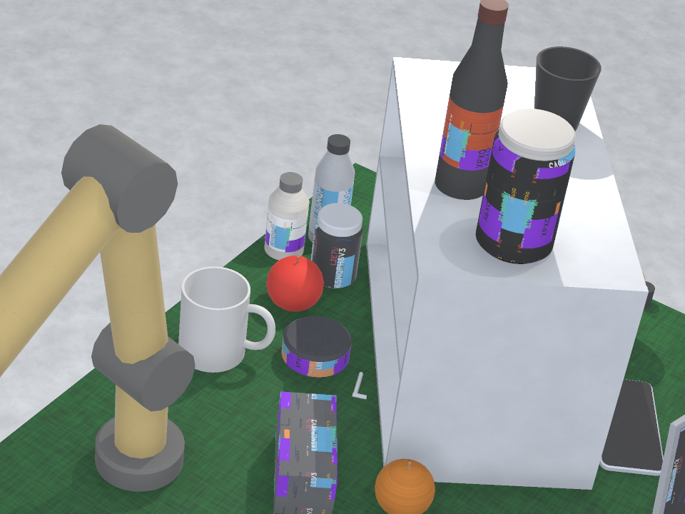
1. How far from the camera would you say point 394,195 is? Answer in a sentence.
The distance from the camera to point 394,195 is 6.6ft.
2. How far off is the jar seen at 337,244 from whoever took this picture? Answer in a sentence.
The jar seen at 337,244 lies at roughly 6.7ft from the camera.
3. Would you say the phone seen at 633,432 or point 275,86 is farther from the camera? Answer in a sentence.
In this photo, of the phone seen at 633,432 and point 275,86, the more distant one is point 275,86.
4. Can you tell how far the bottle seen at 287,218 is from the camera? Answer in a sentence.
The bottle seen at 287,218 sits 6.9ft from the camera.
5. From the camera, how far is point 215,392? Answer in a sentence.
Point 215,392 has a depth from the camera of 6.3ft.
6. From the camera's viewpoint, is point 7,22 closer in than point 569,188?
no
7. Tell me the distance from the camera to point 146,137. Answer in a sentence.
From the lens, point 146,137 is about 13.1ft away.
8. Can you tell how far point 644,391 is from the camera? Answer in a sentence.
Looking through the camera, point 644,391 is about 6.6ft away.
